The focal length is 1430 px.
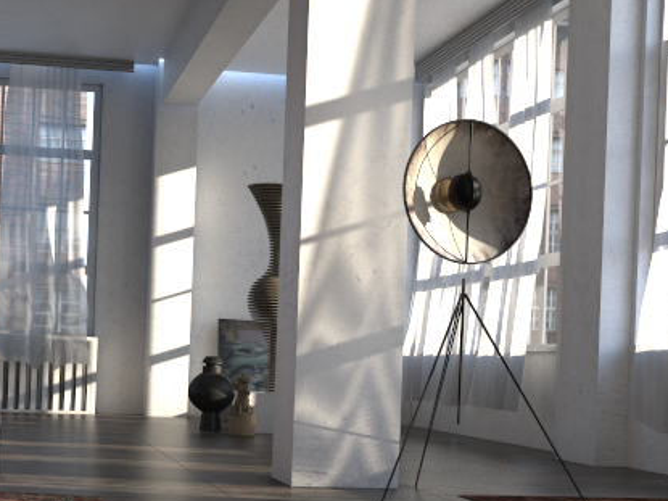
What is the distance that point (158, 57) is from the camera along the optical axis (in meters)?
15.9

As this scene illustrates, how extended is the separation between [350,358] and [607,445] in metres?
3.23

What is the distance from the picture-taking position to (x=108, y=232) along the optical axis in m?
16.2

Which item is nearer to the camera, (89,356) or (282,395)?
(282,395)

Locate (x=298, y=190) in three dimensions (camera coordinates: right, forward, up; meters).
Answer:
(-0.19, 7.71, 0.32)

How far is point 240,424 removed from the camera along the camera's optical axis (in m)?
12.3

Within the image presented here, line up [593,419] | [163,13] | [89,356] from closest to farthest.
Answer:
[593,419]
[163,13]
[89,356]

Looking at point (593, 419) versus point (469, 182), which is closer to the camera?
point (469, 182)

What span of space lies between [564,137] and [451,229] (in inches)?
204

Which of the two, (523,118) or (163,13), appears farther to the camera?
(163,13)

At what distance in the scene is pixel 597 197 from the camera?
1035cm

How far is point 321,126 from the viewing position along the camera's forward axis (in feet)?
25.1

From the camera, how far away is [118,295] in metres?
16.2

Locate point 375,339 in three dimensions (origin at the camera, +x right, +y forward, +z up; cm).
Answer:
(22, 765, -48)

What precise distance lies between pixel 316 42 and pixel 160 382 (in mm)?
8770

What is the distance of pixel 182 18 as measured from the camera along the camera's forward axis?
46.1 feet

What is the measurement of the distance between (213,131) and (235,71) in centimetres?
72

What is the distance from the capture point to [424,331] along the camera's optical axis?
14682 millimetres

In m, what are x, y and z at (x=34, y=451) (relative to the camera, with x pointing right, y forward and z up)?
(-1.99, 9.34, -1.34)

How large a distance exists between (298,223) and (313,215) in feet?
0.33

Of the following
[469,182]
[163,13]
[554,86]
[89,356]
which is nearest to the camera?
[469,182]

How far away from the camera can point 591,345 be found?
10.3 metres

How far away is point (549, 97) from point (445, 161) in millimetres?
4976
